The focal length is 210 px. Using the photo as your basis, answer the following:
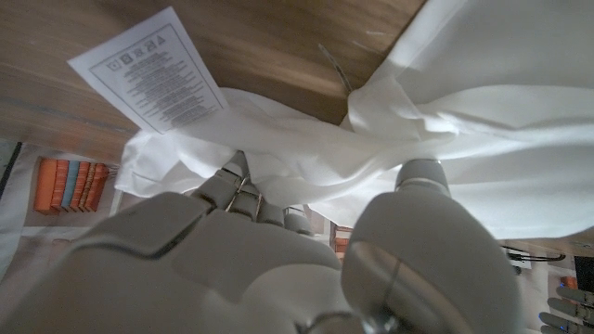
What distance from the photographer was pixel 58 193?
1.491 ft

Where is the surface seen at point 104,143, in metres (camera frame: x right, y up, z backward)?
(-0.305, 0.045, -0.321)

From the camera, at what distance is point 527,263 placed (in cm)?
66.6

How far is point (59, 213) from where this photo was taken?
450 mm

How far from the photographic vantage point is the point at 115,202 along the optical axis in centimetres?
47.5

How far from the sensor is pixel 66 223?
44.8cm

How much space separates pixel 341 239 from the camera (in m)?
0.57

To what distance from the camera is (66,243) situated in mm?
440

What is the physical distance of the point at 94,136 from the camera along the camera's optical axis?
0.981ft

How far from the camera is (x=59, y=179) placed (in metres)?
0.46
